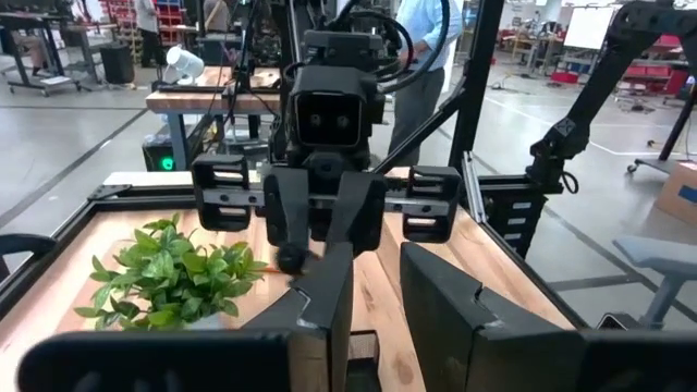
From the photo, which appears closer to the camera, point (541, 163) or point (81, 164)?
point (541, 163)

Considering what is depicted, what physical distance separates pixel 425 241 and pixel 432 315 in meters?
0.188

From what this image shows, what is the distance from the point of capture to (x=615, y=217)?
2.612 meters

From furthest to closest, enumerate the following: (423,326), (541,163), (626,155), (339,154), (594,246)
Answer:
(626,155) → (594,246) → (541,163) → (339,154) → (423,326)

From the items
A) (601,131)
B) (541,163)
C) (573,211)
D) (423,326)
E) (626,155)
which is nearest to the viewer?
(423,326)

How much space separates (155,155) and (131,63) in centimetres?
381.9

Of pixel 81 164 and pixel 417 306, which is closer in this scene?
pixel 417 306

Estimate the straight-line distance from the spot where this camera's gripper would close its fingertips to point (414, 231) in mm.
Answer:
150

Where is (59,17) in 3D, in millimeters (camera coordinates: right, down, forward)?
(-3606, -2240, 4324)

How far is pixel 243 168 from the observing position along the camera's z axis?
0.249 metres

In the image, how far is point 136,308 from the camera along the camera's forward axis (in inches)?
13.12

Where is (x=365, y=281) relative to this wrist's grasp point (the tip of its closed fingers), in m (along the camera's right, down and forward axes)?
(0.012, 0.104, 0.418)

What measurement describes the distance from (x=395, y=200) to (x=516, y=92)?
5783mm

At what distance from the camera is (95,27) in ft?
15.133

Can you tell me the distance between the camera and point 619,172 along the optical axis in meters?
3.438

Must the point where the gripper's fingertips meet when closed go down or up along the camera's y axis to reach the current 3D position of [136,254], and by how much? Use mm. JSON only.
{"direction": "down", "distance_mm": 30}

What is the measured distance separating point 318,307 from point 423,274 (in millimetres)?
28

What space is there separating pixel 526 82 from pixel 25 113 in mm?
6634

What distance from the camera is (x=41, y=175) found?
2.589m

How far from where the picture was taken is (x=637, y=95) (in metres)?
6.053

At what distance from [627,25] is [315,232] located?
0.727 m

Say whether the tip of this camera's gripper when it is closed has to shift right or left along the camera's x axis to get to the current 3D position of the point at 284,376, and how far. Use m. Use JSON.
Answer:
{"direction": "left", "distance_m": 0.017}

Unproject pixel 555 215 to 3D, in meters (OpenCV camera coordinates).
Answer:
(1.519, 0.119, 2.596)

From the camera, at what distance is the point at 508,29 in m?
5.465

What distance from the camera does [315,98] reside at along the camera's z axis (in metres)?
0.232

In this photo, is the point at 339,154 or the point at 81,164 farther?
the point at 81,164

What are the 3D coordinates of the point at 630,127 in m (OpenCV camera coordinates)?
(3.697, -0.940, 4.620)
